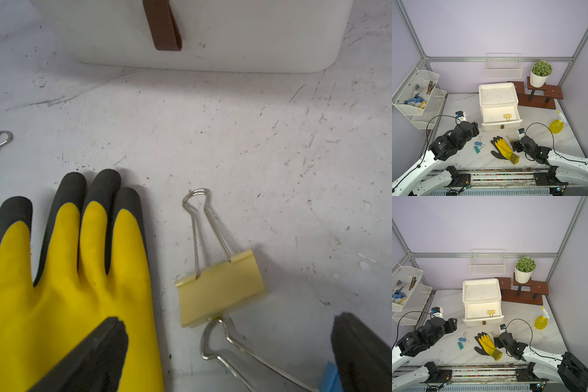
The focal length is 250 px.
how much further does the gripper need to advance to be level with the glove @ column 69, row 277
Measure in centimetres.

5 cm along the approach axis.

How far laterally do the gripper fingers have to travel to be aligned with the glove @ column 69, row 277 (centimetres)?

That's 10 cm to the left.

